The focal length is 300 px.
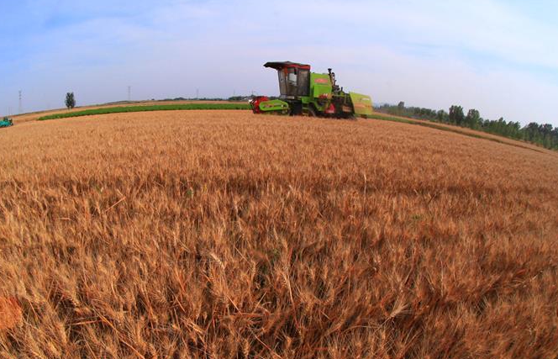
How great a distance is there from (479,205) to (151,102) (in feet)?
232

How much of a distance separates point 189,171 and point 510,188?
14.5 ft

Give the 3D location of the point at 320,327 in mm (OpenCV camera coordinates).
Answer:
(148, 547, 1085)

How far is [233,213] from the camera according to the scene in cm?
227

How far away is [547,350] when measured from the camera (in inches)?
43.1

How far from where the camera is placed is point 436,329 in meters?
1.10

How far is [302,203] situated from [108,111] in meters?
48.0

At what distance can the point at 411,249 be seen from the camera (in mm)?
1818

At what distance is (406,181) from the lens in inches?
156

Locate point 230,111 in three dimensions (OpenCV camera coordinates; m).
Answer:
(-5.33, -7.21, 31.51)

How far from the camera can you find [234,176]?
3363 millimetres

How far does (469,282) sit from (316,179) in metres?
2.23

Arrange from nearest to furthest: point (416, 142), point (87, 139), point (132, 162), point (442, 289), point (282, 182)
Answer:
point (442, 289)
point (282, 182)
point (132, 162)
point (87, 139)
point (416, 142)

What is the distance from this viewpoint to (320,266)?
1.50 metres

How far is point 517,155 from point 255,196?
13189 mm

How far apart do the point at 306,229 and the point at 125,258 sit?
41.9 inches

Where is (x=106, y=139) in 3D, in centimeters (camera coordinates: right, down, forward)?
(-459, -107, 742)

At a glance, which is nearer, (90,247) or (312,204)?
(90,247)

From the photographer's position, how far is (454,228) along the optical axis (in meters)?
2.20

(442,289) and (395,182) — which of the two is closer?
(442,289)

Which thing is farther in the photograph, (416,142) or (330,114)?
(330,114)

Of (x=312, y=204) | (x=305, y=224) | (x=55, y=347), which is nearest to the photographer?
(x=55, y=347)

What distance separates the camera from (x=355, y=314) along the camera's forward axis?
1.17 metres
